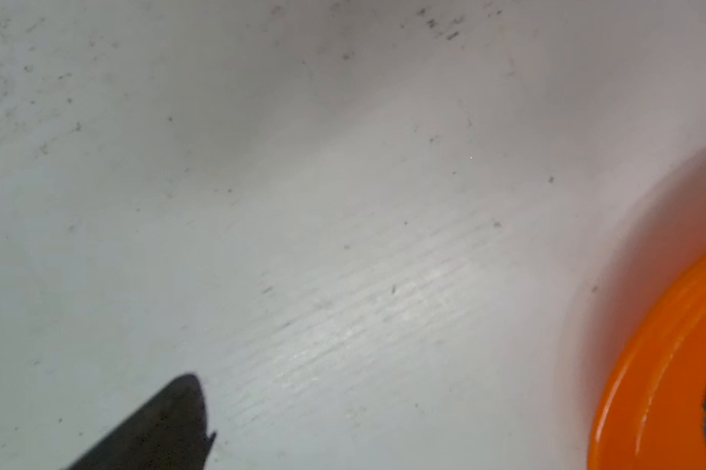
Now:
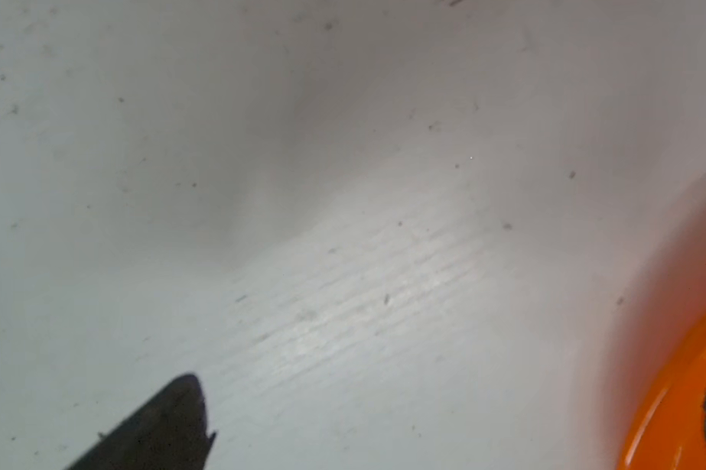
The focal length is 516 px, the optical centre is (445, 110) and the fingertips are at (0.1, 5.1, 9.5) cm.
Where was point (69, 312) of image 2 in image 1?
[116, 304]
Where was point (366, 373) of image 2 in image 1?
[375, 356]
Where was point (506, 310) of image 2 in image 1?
[497, 298]
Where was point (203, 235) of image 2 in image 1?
[234, 234]
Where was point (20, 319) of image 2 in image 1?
[71, 310]
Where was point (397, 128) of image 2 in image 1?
[403, 141]
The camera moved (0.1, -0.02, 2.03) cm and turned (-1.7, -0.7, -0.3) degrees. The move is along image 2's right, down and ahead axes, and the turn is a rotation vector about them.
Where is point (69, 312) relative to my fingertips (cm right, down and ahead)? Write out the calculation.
Same point in image 1: (116, 304)
Lens distortion: small
With the camera's turn undone = (116, 304) rotated by (1.7, 0.7, 0.3) degrees = (127, 284)
Parallax in x = 127 − 69 = 58 px
Pixels from centre = 127 − 445 = -318 px
Depth = (focal length × move right − pixels from centre × move ahead) ÷ parallax = (516 × 0.1 − (-318) × 2.03) ÷ 58 = (51.6 − (-645.54)) ÷ 58 = 697.14 ÷ 58 = 12.0 cm
Right of the camera ≈ -8.8 cm
Down from the camera ≈ 4.4 cm
Offset = (right, down, depth) − fingertips = (-8.8, 4.4, 12.0) − (0.1, 5.1, 9.5) = (-8.9, -0.7, 2.5) cm
Would the fingertips close on that exact spot? no
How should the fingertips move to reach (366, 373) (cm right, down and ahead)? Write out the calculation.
Same point in image 1: (375, 356)
Lens distortion: small
With the camera's turn undone = (375, 356) rotated by (1.7, 0.7, 0.3) degrees = (381, 337)
Parallax in y = 337 − 373 = -36 px
Pixels from centre = 337 − 110 = 227 px
Depth = (focal length × move down − pixels from centre × move ahead) ÷ parallax = (516 × (-0.02) − 227 × 2.03) ÷ (-36) = (-10.32 − 460.81) ÷ (-36) = -471.13 ÷ (-36) = 13.1 cm
Right of the camera ≈ -2.0 cm
Down from the camera ≈ 6.2 cm
Offset = (right, down, depth) − fingertips = (-2.0, 6.2, 13.1) − (0.1, 5.1, 9.5) = (-2.1, 1.1, 3.6) cm
Would the fingertips close on that exact spot? no
